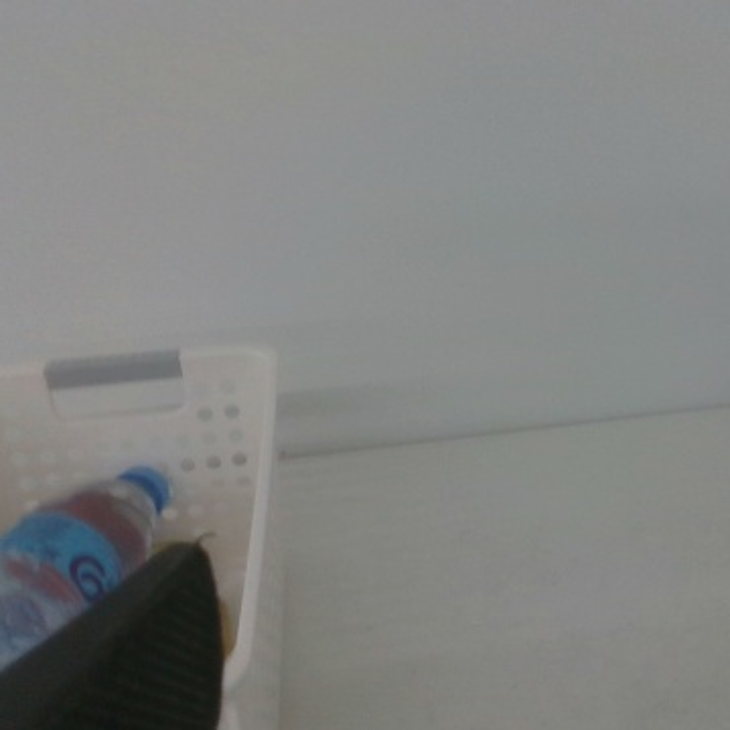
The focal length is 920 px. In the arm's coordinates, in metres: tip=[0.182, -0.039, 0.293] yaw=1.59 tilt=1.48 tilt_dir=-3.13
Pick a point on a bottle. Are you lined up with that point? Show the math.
Bottle: at (76, 546)
Where the gripper would land if it went straight down: below the picture
Gap right in the picture ≈ -0.187 m
Gap up in the picture ≈ 0.251 m
Picture right, in the arm's axes = (cos(yaw), sin(yaw)) = (cos(1.59), sin(1.59)) = (-0.019, 1.000)
Picture up, in the arm's axes = (-sin(yaw), cos(yaw)) = (-1.000, -0.019)
Move = gap right * picture right + gap up * picture up = -0.187 * (-0.019, 1.000) + 0.251 * (-1.000, -0.019) = (-0.247, -0.192) m
Goal = tip + move = (0.182, -0.039) + (-0.247, -0.192) = (-0.065, -0.231) m
Distance to move = sqrt((-0.247)^2 + (-0.192)^2) = 0.313 m
Lined up (within 0.02 m)? 0.313 >= 0.02, so no
